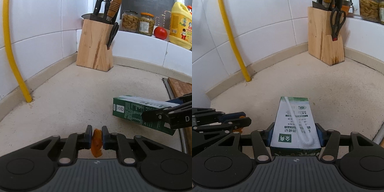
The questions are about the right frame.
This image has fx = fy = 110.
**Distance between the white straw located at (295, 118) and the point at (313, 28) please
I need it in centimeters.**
35.8 cm

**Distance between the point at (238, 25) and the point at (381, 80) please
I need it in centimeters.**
52.0 cm

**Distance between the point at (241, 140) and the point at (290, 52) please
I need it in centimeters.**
44.9 cm

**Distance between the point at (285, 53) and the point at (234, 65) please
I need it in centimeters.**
22.4 cm

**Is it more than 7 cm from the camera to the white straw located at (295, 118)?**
Yes

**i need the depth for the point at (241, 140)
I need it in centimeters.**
8.3 cm

